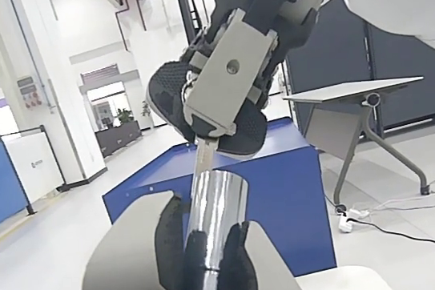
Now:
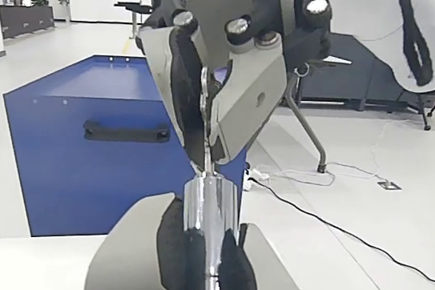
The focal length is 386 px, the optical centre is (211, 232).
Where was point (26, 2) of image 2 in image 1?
[116, 122]
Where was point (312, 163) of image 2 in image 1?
[413, 188]
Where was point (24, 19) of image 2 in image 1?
[117, 137]
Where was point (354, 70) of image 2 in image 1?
[431, 82]
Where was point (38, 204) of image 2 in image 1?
hidden
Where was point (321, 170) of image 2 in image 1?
[425, 192]
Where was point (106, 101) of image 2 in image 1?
[184, 178]
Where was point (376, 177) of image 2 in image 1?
out of view
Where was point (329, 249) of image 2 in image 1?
out of view
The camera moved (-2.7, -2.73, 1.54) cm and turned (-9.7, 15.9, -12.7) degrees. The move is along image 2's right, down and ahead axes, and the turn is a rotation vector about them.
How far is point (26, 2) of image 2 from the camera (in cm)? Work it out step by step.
Match in image 1: (116, 122)
Lens distortion: too large to triangulate
Depth by eye ≈ 642.3 cm
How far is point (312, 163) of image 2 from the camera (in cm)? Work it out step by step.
Match in image 1: (413, 188)
Lens distortion: small
With the camera's turn undone = (413, 188) rotated by (9.7, -15.9, 12.7) degrees = (306, 159)
Parallax in x = 306 − 312 = -6 px, too small to triangulate
Depth by eye ≈ 277.1 cm
